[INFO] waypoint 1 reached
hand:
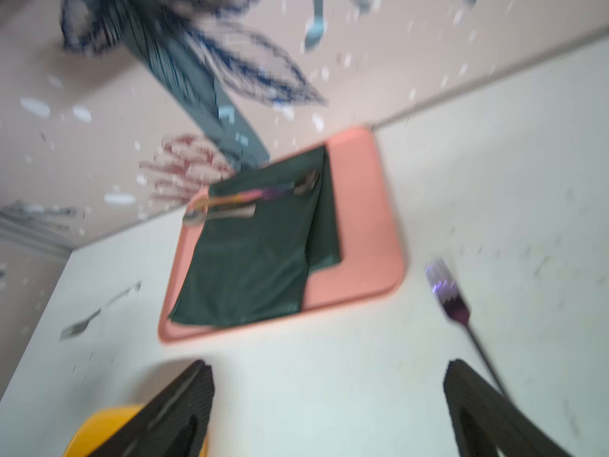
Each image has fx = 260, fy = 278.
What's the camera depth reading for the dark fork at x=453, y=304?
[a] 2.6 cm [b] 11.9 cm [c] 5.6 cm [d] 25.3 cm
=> d
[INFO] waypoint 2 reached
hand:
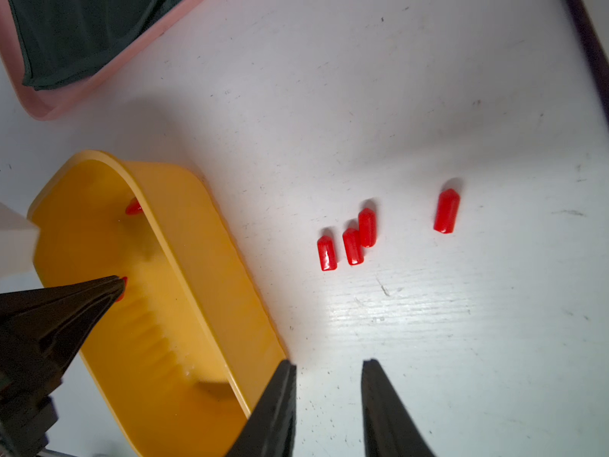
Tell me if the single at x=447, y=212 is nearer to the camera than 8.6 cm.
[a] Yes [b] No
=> b
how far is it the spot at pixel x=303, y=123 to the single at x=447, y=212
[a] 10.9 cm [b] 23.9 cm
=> a
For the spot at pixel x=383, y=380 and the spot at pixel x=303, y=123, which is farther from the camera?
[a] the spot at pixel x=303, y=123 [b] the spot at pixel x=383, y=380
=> a
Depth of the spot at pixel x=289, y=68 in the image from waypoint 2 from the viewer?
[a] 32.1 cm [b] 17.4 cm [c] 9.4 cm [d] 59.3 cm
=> b
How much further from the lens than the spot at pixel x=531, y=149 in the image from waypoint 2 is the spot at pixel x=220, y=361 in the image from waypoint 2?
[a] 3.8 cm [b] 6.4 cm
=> a
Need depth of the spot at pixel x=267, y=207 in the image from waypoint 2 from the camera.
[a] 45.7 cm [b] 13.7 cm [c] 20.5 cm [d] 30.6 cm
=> c
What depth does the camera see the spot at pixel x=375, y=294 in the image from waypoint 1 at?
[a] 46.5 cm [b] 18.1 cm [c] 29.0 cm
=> c
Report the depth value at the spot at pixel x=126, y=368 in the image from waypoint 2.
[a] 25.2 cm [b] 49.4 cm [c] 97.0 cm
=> a
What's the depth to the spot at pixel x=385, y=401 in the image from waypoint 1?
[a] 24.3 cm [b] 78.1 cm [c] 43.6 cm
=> a
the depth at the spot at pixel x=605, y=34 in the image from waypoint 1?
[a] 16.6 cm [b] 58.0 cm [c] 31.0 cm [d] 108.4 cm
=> c
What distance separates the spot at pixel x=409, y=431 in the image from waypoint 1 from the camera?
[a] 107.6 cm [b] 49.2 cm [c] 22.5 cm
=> c
